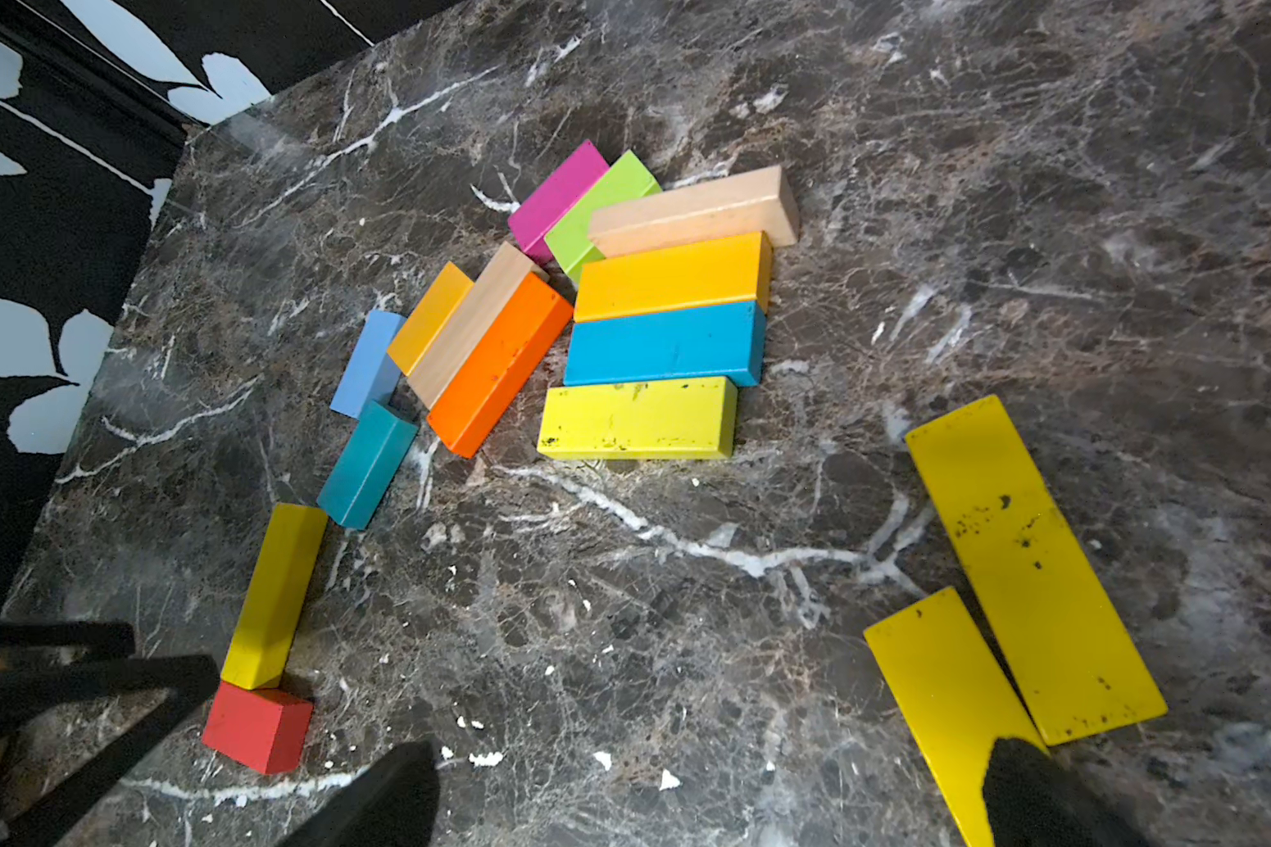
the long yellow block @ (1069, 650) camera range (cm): 14.9
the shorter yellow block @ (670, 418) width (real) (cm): 3.0
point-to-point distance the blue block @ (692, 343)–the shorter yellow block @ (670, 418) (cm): 3.1
